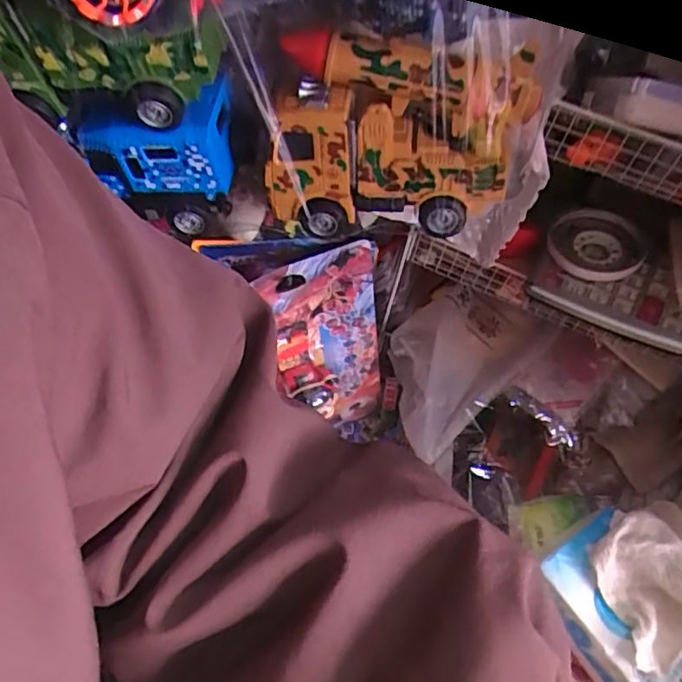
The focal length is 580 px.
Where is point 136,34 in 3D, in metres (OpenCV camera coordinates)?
(-0.095, -0.142, 0.270)

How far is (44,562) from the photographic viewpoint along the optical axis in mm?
177

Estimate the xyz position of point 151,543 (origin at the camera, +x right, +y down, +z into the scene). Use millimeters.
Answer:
(-79, 84, 240)

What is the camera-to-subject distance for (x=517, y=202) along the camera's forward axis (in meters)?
0.40

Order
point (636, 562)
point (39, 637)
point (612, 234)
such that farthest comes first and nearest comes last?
1. point (612, 234)
2. point (636, 562)
3. point (39, 637)

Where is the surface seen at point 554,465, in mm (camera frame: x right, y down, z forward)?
(207, 121, 564)

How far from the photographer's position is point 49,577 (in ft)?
0.59

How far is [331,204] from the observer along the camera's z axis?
1.166ft

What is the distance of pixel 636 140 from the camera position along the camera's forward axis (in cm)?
40.6

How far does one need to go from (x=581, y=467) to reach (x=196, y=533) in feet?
1.41

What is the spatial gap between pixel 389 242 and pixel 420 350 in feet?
0.38

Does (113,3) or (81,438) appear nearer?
(81,438)

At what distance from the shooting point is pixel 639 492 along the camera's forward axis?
1.690 ft

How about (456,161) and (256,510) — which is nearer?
(256,510)

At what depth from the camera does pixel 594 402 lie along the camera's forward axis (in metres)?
0.57

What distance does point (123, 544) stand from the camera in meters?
0.24

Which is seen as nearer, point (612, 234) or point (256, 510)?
point (256, 510)

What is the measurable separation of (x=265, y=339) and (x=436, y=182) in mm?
145

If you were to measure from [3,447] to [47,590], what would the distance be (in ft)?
0.17

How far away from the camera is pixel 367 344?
553 millimetres

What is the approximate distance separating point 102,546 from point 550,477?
44.9 cm

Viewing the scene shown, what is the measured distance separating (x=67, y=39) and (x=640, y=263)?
1.441 feet

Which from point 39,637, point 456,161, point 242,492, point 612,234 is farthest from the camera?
point 612,234
